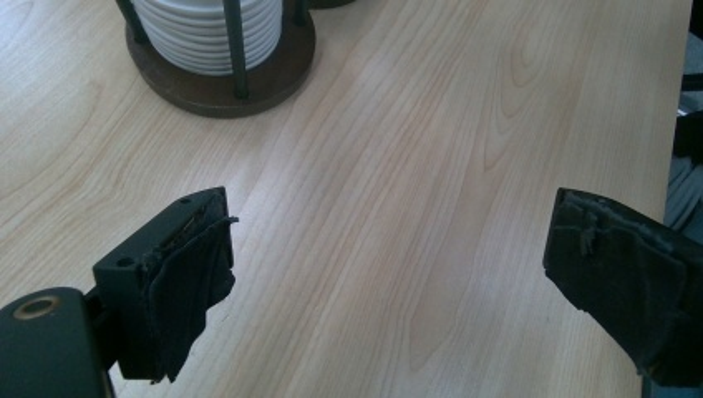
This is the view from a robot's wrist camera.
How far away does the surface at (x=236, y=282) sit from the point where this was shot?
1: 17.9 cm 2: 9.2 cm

1: 17.9 cm

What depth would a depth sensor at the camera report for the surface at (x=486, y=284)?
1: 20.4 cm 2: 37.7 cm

1: 20.4 cm

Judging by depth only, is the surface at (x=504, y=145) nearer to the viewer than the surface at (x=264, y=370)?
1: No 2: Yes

1: No

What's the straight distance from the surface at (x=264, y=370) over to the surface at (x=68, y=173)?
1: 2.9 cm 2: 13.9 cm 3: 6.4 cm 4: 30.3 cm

2: 13.9 cm

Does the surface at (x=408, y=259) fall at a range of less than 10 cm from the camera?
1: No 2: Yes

1: No

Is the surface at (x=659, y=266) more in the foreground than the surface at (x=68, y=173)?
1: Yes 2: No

1: Yes

